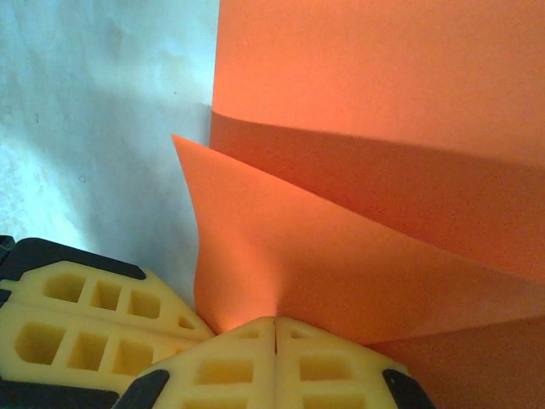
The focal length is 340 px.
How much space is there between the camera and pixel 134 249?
141 millimetres

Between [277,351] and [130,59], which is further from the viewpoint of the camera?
[130,59]

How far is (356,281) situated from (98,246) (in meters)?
0.141

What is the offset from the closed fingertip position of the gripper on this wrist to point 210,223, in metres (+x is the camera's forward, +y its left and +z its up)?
(0.007, 0.019, 0.031)

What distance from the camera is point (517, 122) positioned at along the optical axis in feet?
0.169

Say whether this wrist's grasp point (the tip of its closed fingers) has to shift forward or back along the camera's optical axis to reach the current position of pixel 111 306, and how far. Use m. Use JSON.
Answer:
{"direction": "forward", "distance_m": 0.017}

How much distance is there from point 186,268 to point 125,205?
42 mm

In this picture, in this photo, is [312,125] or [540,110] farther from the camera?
[312,125]

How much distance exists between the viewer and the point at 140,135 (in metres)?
0.121

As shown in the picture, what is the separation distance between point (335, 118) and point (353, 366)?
5.1cm

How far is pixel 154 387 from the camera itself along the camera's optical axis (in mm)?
59

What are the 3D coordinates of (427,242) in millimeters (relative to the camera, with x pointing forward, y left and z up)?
(62, -29, -6)

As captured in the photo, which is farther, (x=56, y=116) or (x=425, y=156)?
(x=56, y=116)

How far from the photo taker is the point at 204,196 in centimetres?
9.9

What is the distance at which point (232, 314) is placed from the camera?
0.343 feet

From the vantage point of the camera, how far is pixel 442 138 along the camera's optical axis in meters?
0.059

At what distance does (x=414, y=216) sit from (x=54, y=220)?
0.688 feet

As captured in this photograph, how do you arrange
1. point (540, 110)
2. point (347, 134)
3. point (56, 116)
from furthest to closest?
1. point (56, 116)
2. point (347, 134)
3. point (540, 110)

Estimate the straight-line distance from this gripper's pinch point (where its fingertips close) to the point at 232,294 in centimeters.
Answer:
1.8

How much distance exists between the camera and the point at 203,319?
0.116 meters

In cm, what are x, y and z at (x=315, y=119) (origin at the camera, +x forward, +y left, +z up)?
(7.4, -0.9, 2.0)

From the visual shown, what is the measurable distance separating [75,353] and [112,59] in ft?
0.328

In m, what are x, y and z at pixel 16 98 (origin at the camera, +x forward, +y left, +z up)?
(0.200, 0.155, 0.066)

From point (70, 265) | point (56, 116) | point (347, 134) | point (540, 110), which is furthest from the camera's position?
point (56, 116)

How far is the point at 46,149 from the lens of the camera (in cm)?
18.5

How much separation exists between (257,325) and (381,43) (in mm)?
68

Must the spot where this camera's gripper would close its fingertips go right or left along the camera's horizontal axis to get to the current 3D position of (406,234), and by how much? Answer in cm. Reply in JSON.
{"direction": "right", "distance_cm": 2.5}
